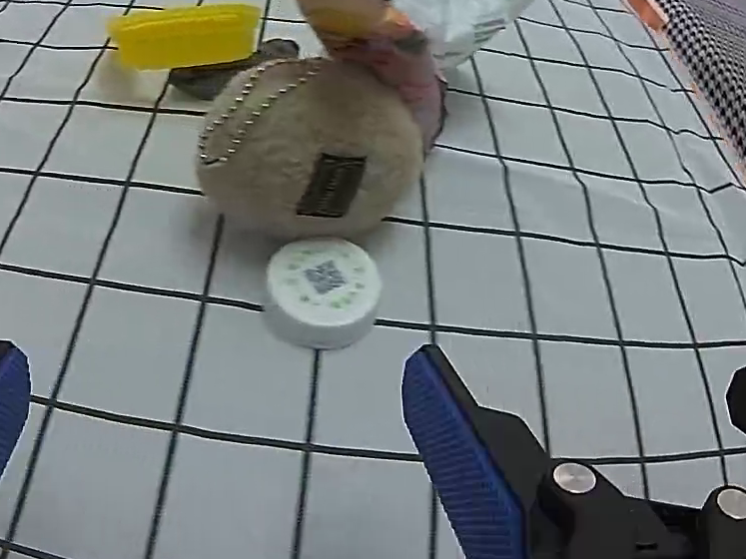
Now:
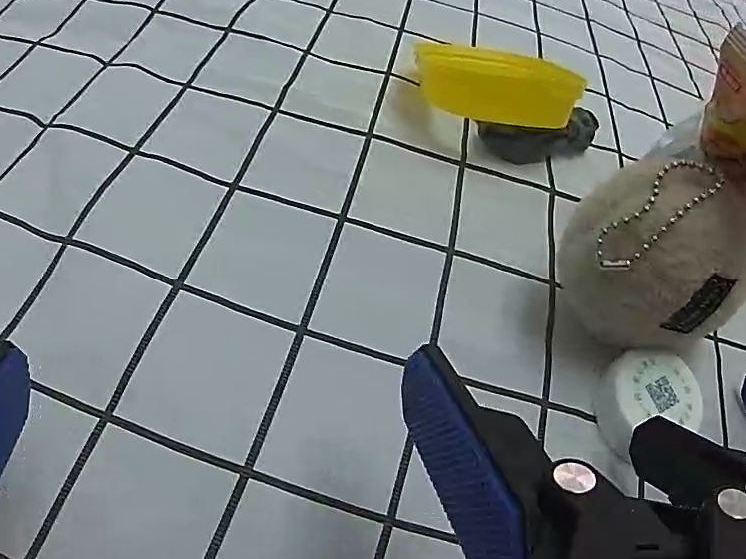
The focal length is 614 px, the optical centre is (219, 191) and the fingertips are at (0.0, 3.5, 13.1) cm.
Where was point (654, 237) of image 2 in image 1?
[243, 131]
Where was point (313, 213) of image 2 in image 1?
[15, 173]
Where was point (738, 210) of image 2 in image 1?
[348, 91]
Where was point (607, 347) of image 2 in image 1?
[275, 243]
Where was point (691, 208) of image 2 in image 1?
[278, 98]
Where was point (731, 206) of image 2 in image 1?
[332, 88]
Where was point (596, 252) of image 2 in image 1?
[203, 155]
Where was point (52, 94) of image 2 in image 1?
out of view
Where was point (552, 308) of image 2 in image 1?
[220, 217]
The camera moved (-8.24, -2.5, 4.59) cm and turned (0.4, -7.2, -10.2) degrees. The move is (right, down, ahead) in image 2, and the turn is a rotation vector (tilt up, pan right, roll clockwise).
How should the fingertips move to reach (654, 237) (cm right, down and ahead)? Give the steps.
Same point in image 1: (243, 131)
Lens distortion: too large to triangulate
Estimated depth ≈ 13.2 cm
Right of the camera ≈ 11.5 cm
Down from the camera ≈ 1.2 cm
From the fingertips = (right, down, depth) − fingertips = (11.5, 1.2, 13.2) − (0.0, 3.5, 13.1) = (11.5, -2.3, 0.1) cm
Would closing now pinch that exact spot? no
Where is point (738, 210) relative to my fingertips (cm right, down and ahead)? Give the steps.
Same point in image 1: (348, 91)
Lens distortion: too large to triangulate
Estimated depth ≈ 12.7 cm
Right of the camera ≈ 14.7 cm
Down from the camera ≈ 0.5 cm
From the fingertips = (right, down, depth) − fingertips = (14.7, 0.5, 12.7) − (0.0, 3.5, 13.1) = (14.7, -3.0, -0.4) cm
Would closing now pinch that exact spot? no
